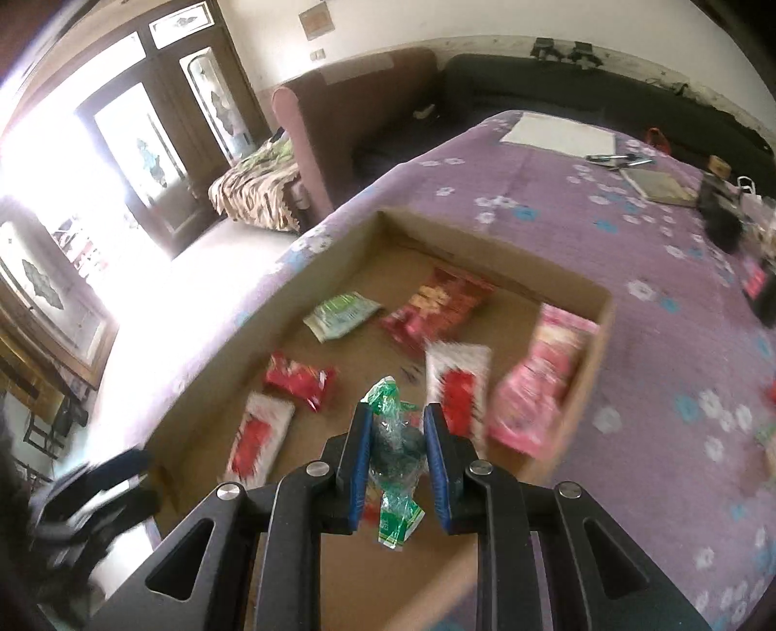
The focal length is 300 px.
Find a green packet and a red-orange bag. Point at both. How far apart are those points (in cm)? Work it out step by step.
Green packet: pixel (342, 312), depth ~ 20.6 cm
Red-orange bag: pixel (436, 303), depth ~ 19.0 cm
Offset across the image ~ 6.4 cm
Depth offset = 20.6 - 19.0 = 1.6 cm
Total distance = sqrt(offset across the image**2 + depth offset**2) = sqrt(6.4**2 + 1.6**2) = 6.6 cm
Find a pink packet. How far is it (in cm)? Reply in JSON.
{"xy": [543, 388], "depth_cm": 14.8}
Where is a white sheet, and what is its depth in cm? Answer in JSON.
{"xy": [557, 133], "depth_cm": 37.0}
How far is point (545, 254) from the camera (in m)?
0.224
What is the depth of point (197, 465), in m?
0.174
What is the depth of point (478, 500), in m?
0.067
